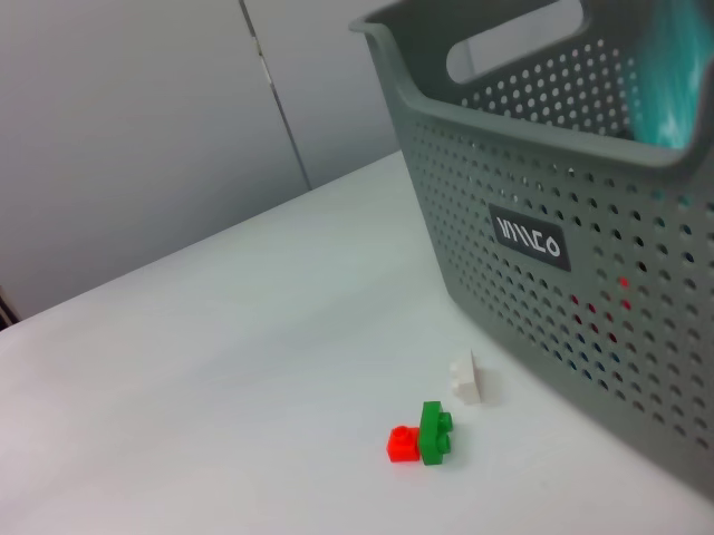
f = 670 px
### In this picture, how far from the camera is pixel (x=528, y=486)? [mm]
Somewhere near 313 mm.

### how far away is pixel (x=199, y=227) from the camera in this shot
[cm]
I'd estimate 81.0 cm.

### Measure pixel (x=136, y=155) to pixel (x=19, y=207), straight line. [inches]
About 5.4 in apart.

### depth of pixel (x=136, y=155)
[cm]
I'd estimate 75.6 cm.

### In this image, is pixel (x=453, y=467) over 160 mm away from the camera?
yes

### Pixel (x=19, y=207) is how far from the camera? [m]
0.746 m from the camera.

